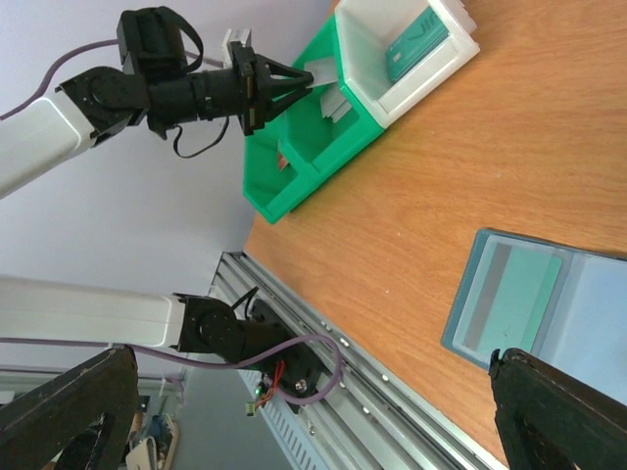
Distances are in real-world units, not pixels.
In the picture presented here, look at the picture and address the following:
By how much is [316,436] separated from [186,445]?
0.399 metres

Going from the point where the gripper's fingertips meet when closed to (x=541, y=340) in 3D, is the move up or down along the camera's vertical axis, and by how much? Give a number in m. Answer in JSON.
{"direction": "down", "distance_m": 0.038}

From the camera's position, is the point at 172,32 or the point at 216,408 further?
the point at 216,408

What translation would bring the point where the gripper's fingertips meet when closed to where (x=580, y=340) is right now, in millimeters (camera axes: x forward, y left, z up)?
(135, -163, -32)

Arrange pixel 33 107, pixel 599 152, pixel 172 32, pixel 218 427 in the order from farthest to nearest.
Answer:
pixel 218 427 → pixel 172 32 → pixel 33 107 → pixel 599 152

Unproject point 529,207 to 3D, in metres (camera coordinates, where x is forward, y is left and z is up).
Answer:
(0.293, -0.168, 0.019)

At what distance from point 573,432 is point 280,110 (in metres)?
0.481

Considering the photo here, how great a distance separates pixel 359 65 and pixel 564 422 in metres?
0.426

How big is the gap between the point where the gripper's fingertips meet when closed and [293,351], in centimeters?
40.5

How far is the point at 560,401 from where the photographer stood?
0.068 metres

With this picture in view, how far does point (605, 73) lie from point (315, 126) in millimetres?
338

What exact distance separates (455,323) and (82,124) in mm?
394

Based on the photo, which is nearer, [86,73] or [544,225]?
[544,225]

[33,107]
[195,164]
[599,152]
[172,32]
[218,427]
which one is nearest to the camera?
[599,152]

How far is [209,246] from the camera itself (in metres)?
0.775

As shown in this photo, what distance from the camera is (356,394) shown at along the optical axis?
0.393 metres

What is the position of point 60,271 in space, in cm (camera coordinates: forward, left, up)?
(66.2, 43.5, -6.8)

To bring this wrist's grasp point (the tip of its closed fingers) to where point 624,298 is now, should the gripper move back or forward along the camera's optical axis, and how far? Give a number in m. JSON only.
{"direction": "forward", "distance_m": 0.121}

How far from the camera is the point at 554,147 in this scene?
28.9 centimetres

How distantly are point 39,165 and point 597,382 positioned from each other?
0.476 metres

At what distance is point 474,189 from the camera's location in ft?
1.109

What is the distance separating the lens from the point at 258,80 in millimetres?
454

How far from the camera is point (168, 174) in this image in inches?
27.42

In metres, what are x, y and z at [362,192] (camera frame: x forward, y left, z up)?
(0.468, -0.063, 0.048)

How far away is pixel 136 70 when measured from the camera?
1.372 feet

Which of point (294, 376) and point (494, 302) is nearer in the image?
point (494, 302)

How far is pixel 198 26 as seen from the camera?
656mm
